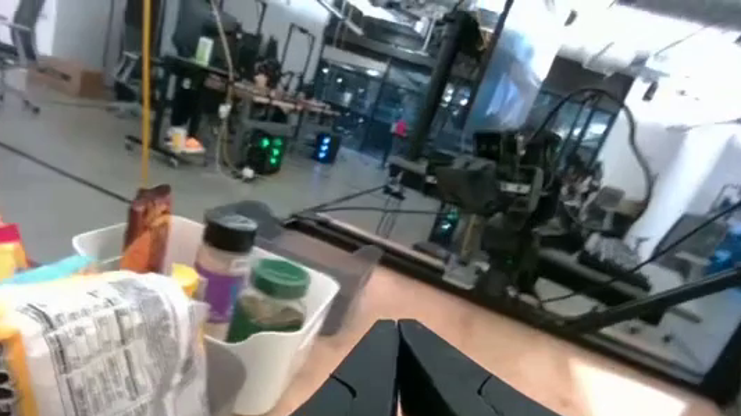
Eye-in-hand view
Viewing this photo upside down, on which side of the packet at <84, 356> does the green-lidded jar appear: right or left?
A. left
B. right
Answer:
A
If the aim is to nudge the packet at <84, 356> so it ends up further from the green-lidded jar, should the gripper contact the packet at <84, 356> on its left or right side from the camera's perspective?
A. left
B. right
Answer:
B
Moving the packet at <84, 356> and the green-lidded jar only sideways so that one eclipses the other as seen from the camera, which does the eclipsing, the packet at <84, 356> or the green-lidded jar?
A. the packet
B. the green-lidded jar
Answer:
A
